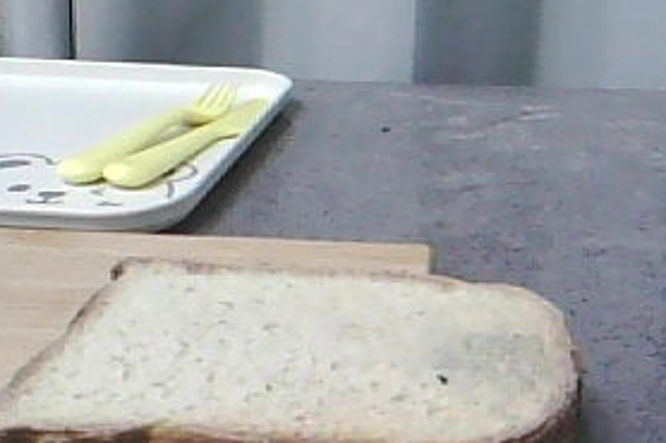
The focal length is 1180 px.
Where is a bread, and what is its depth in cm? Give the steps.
Pixel: (271, 389)
Edge pixels: (16, 377), (576, 404)
Size in pixels = √((576 - 16)² + (404 - 377)²) = 561 px
Physical size ≈ 13.7 cm
Distance from the camera = focal length × physical size / size in pixels = 1180 × 13.7 / 561 = 28.8 cm
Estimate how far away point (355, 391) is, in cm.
28.7
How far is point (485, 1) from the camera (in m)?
0.755
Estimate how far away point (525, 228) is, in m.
0.499
